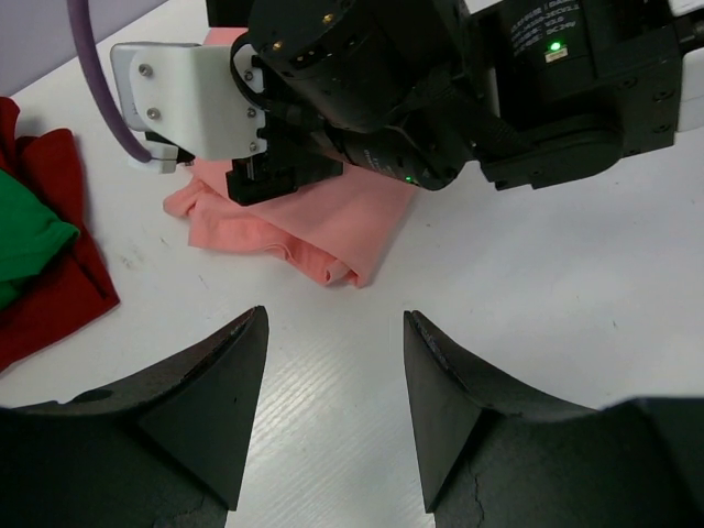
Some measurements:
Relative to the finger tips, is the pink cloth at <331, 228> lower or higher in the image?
In the image, the pink cloth at <331, 228> appears higher than the finger tips.

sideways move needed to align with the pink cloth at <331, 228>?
The lateral move that lines the hand up with the pink cloth at <331, 228> is 1.2 cm left.

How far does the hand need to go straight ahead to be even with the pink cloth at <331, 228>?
The axial distance from the jaws to the pink cloth at <331, 228> is 17.6 cm.

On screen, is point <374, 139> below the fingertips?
No.

